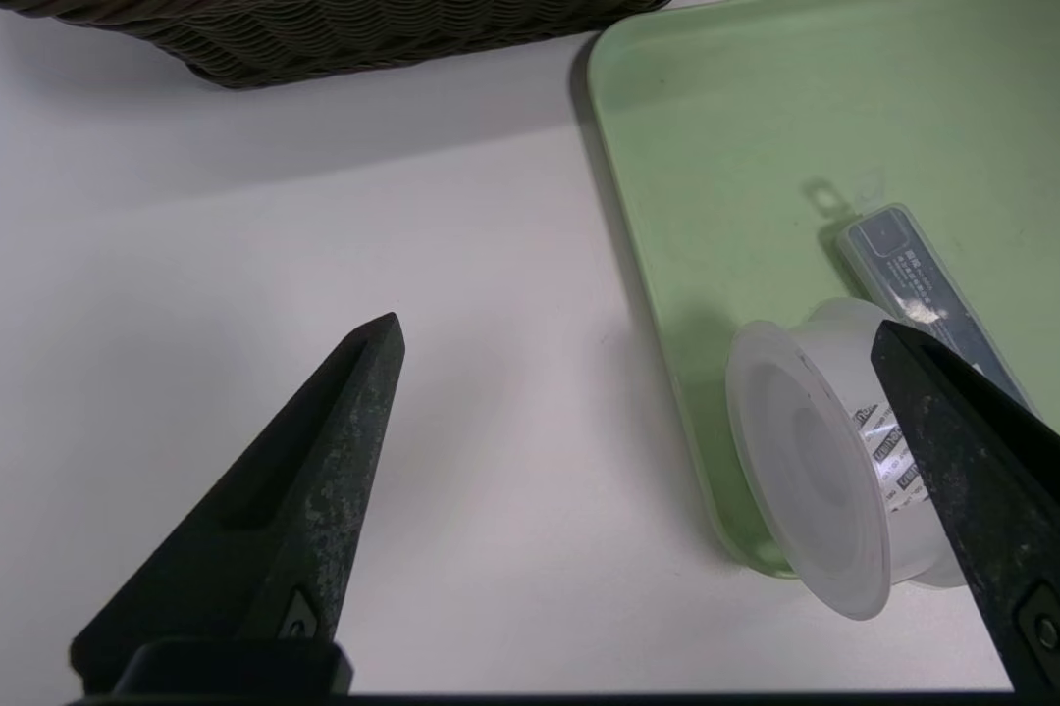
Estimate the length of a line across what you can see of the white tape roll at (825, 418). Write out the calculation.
Physical span ≈ 8.9 cm
Edge pixels: (796, 327), (878, 613)
Span in the image = √((878 - 796)² + (613 - 327)²) = 298 px
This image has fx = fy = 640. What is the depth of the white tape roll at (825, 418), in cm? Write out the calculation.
Depth = focal length · physical span / span in the image = 640 · 8.9 / 298 = 19.1 cm
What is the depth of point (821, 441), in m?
0.21
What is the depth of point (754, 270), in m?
0.29
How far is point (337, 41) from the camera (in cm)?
26.7
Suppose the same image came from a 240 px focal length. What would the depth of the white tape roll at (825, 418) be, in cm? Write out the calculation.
Depth = focal length · physical span / span in the image = 240 · 8.9 / 298 = 7.2 cm
